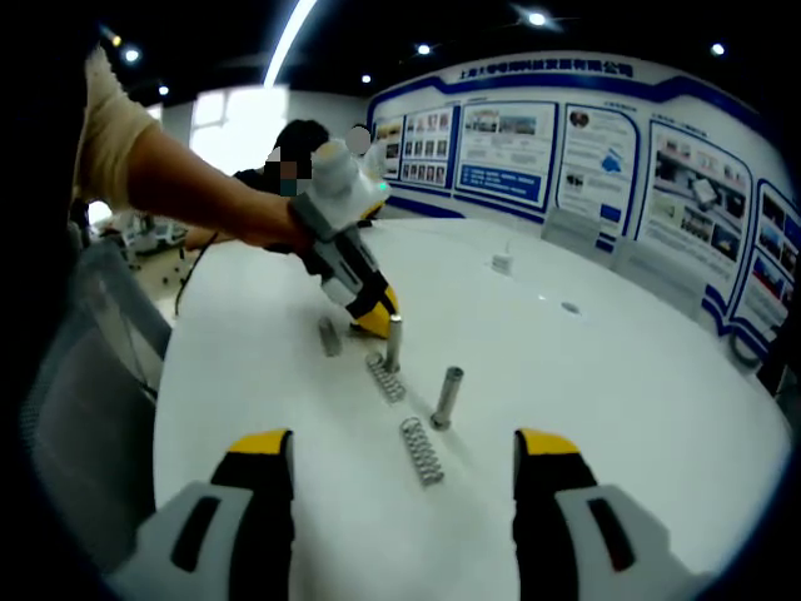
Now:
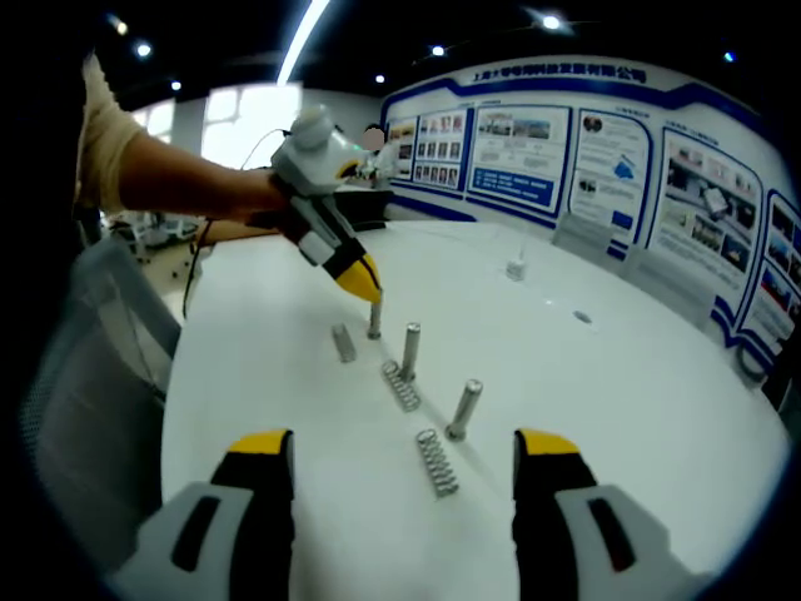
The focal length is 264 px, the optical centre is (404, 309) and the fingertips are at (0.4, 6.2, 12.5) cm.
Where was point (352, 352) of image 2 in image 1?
[337, 345]
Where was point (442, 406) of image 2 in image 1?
[426, 395]
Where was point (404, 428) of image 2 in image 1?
[389, 419]
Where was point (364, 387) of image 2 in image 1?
[351, 380]
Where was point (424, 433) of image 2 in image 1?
[408, 422]
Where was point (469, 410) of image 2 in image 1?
[452, 397]
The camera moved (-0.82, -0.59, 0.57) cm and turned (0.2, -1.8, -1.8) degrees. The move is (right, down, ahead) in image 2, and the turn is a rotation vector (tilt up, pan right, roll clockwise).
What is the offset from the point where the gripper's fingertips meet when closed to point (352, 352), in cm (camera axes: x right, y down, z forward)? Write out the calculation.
Same point in image 1: (337, 345)
Lens distortion: small
With the camera's turn undone = (337, 345) rotated by (-0.2, 1.8, 1.8) degrees = (345, 344)
Parallax in y = 344 - 352 = -8 px, too small to triangulate
Estimated depth ~ 26.1 cm
Right of the camera ~ -5.3 cm
Down from the camera ~ 4.4 cm
From the fingertips = (right, down, depth) - fingertips = (-5.3, 4.4, 26.1) - (0.4, 6.2, 12.5) = (-5.7, -1.8, 13.6) cm
Between the fingers? no
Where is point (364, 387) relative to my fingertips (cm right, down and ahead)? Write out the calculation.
Same point in image 1: (351, 380)
Lens distortion: small
With the camera's turn undone = (351, 380) rotated by (-0.2, 1.8, 1.8) degrees = (357, 379)
Parallax in y = 379 - 387 = -8 px, too small to triangulate
Estimated depth ~ 22.8 cm
Right of the camera ~ -3.6 cm
Down from the camera ~ 7.0 cm
From the fingertips = (right, down, depth) - fingertips = (-3.6, 7.0, 22.8) - (0.4, 6.2, 12.5) = (-4.0, 0.8, 10.3) cm
Between the fingers? no
